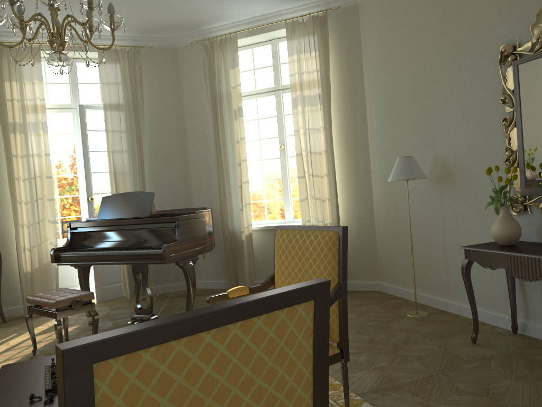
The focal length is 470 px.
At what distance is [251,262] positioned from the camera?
625 cm

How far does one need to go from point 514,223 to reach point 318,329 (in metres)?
2.85

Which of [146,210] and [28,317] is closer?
[28,317]

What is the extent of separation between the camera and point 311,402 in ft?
4.03

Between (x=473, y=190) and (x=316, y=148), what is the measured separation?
6.87 feet

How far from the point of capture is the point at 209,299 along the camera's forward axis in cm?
292

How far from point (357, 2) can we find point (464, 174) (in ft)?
8.70

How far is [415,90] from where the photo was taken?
4.83m

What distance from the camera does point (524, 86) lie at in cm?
358

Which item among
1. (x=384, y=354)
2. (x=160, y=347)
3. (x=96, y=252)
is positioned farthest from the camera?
(x=96, y=252)

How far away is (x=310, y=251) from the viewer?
113 inches

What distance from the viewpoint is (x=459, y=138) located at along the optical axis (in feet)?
14.2

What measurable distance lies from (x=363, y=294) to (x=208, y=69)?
11.7ft

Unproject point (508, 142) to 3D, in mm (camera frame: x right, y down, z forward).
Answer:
(1918, -489, 3784)

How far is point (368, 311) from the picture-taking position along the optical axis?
15.9ft

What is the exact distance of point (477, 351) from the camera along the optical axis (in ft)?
11.6

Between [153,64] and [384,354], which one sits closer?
[384,354]

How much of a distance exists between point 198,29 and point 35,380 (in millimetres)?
5223

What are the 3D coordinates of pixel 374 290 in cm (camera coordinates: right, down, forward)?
(127, 107, 577)

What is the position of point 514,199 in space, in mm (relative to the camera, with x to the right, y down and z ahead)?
(1814, -30, 3493)

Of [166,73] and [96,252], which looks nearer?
[96,252]

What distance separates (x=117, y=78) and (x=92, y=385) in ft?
19.9

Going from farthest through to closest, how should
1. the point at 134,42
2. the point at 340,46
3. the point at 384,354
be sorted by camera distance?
the point at 134,42
the point at 340,46
the point at 384,354
